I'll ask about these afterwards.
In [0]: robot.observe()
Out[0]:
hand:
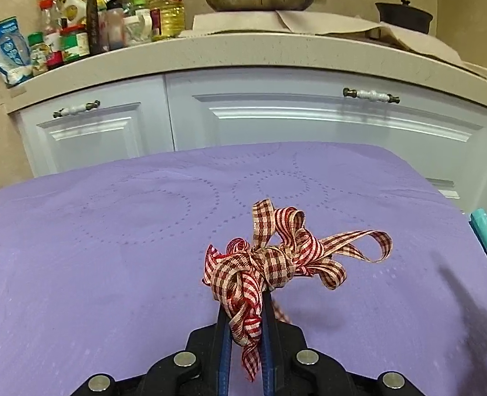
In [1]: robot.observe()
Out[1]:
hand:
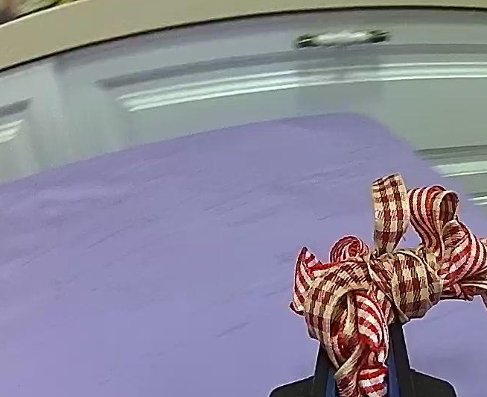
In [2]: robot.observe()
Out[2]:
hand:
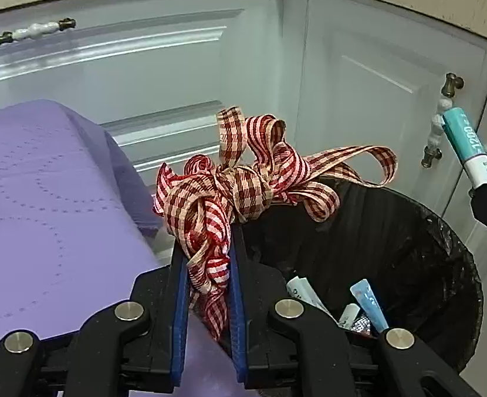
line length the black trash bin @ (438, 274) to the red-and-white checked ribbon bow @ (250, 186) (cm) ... 31.8
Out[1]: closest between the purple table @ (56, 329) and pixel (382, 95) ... purple table @ (56, 329)
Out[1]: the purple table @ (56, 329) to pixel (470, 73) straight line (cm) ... 60.8
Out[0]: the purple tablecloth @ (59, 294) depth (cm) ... 19.0
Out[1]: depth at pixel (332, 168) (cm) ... 39.4
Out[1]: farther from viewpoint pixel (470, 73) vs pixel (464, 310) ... pixel (470, 73)
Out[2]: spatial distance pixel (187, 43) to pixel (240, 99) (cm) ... 16.1
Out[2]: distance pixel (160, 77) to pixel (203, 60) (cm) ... 8.1
